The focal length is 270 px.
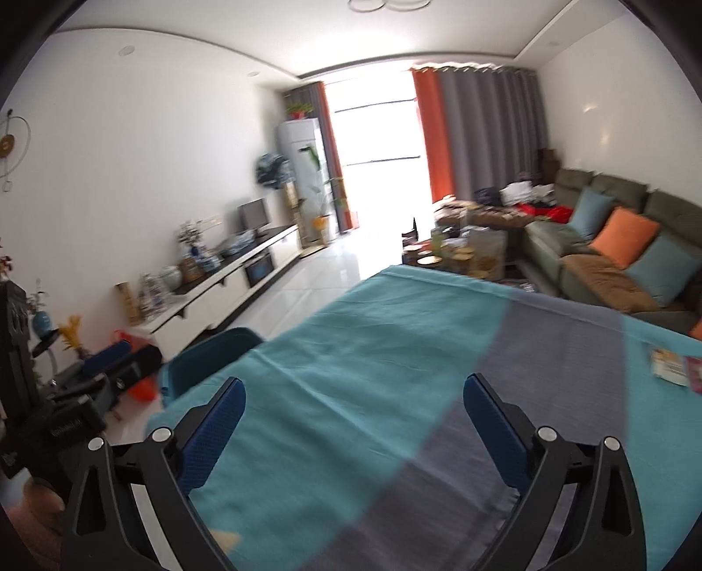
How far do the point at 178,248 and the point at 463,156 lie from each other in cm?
329.3

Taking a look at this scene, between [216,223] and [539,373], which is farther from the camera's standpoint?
[216,223]

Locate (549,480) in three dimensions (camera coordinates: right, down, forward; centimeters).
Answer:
(4.8, 4.3, 4.2)

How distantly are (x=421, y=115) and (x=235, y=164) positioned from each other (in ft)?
7.548

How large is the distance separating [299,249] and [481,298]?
280.2 cm

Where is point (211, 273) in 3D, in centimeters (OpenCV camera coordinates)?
(-103.8, -21.9, 177.6)

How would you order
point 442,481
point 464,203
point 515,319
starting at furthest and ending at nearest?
point 464,203
point 515,319
point 442,481

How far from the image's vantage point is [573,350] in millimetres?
201

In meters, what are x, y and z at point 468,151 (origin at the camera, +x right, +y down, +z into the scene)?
(1.446, -1.915, 2.784)

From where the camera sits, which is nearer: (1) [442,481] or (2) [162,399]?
(1) [442,481]

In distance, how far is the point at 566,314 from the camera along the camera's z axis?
24.6cm

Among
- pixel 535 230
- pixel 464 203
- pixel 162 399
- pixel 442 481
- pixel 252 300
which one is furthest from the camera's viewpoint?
pixel 464 203

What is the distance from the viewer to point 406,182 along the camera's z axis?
133.48 inches

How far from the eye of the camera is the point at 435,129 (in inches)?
108.39

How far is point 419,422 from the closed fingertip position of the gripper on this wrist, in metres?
0.088

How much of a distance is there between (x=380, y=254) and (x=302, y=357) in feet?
8.426

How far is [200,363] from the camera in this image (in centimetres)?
41.5

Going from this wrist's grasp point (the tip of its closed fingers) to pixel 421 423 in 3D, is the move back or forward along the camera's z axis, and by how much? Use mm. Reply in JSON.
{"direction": "forward", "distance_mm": 52}

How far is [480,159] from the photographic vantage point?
2.787 m

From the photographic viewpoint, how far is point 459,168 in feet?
9.645

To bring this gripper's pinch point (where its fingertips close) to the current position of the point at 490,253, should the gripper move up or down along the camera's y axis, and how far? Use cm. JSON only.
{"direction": "up", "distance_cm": 23.0}

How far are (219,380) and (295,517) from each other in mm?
173

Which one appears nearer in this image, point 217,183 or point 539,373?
point 539,373

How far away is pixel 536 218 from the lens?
182.4 cm

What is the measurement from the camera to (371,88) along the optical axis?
2.781 meters

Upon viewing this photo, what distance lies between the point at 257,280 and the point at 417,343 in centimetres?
216.8

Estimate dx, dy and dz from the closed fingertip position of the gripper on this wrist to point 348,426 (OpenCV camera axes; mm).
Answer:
(-5, 56, 60)
